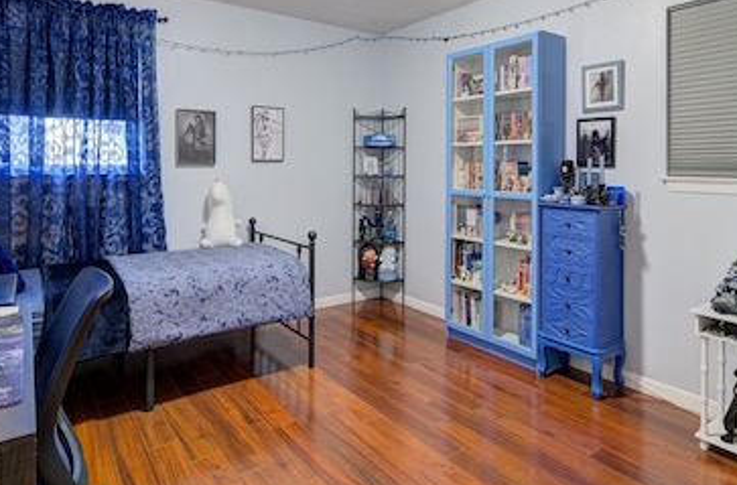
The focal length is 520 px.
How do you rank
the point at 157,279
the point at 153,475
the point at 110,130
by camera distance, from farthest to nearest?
the point at 110,130 > the point at 157,279 > the point at 153,475

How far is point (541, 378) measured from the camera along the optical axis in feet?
10.9

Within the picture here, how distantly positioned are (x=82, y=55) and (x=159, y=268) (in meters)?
1.58

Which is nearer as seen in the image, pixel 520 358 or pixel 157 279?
pixel 157 279

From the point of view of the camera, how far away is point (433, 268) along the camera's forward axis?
4.54 meters

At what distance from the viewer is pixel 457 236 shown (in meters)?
3.95

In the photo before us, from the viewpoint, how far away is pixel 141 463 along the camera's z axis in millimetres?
2350

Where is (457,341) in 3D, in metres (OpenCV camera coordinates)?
(0.64, 0.71, 3.95)

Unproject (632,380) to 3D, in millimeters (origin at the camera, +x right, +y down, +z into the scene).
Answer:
(1527, 783, 3217)

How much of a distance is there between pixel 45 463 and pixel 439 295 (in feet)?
11.6

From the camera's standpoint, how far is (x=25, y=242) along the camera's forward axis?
126 inches

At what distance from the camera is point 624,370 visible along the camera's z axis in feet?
10.6

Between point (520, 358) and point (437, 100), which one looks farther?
point (437, 100)

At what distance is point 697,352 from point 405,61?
3.15 m

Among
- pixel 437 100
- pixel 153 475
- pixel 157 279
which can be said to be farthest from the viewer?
pixel 437 100

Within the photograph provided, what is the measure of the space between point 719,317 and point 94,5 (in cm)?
406

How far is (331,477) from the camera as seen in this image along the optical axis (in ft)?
7.56

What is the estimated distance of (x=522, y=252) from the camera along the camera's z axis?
3663 millimetres

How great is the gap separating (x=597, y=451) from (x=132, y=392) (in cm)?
246

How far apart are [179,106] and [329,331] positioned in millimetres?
2081

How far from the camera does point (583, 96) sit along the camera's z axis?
10.7 ft

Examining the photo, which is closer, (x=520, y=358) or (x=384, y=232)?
(x=520, y=358)

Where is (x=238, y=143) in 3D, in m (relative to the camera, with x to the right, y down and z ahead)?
(-1.08, -0.83, 4.13)
